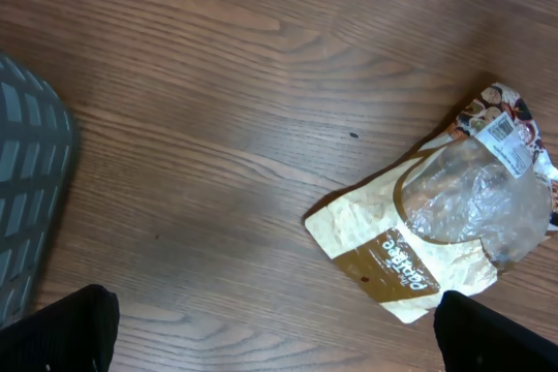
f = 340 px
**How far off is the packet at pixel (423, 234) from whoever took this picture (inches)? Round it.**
11 in

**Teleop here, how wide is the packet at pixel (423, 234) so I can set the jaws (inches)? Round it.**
5 in

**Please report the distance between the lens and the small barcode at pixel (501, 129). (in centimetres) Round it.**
29 cm

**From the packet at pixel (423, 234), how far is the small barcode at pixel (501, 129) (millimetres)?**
115 mm

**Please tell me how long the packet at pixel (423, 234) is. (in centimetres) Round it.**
20 cm

